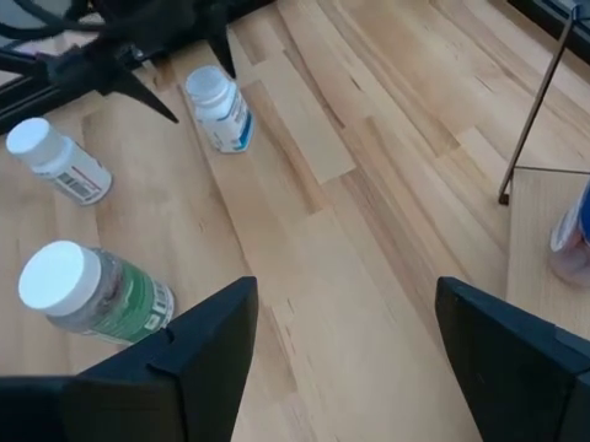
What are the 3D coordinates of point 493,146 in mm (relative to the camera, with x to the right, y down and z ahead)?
(186, -70, 366)

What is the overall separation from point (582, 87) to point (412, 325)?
28.6 cm

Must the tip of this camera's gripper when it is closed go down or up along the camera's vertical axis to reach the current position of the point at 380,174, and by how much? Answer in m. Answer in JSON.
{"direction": "up", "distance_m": 0.063}

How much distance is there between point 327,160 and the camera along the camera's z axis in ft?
1.331

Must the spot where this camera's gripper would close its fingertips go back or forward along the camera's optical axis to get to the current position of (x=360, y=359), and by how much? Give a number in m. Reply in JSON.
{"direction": "forward", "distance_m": 0.202}

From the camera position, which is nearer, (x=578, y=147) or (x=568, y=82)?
(x=578, y=147)

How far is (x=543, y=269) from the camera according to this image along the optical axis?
0.264 meters

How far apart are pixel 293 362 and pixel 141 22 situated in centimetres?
27.4

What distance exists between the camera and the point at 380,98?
426 millimetres

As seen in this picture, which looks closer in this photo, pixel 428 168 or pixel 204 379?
pixel 204 379

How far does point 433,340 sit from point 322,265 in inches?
4.34

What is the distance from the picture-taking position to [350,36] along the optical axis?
481 mm

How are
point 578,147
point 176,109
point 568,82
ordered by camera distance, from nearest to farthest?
1. point 578,147
2. point 568,82
3. point 176,109

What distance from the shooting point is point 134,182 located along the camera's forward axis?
45.7 centimetres

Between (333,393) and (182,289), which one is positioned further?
(182,289)

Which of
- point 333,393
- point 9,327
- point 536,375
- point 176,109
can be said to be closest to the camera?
point 536,375

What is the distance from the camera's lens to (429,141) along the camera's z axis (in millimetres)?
386

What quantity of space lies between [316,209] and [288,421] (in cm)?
18.4

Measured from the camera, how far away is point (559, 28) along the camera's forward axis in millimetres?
395

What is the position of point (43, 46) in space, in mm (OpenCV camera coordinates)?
(-382, -267, 625)

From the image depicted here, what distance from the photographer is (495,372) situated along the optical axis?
77 mm

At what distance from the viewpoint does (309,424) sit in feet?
0.978

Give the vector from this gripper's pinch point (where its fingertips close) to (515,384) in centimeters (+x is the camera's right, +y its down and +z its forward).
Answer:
(2.5, 1.1, -3.8)

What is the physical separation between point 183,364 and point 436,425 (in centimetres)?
27.4

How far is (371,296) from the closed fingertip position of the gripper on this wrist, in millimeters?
231

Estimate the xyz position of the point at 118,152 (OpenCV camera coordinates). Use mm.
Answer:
(-209, -81, 486)
